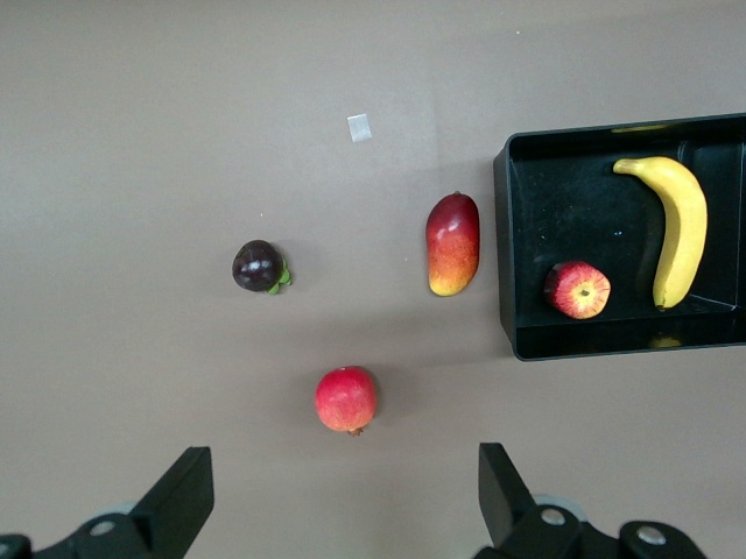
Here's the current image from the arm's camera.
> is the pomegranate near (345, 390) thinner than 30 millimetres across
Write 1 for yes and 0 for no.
0
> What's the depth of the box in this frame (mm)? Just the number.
555
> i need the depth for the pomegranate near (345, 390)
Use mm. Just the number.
540
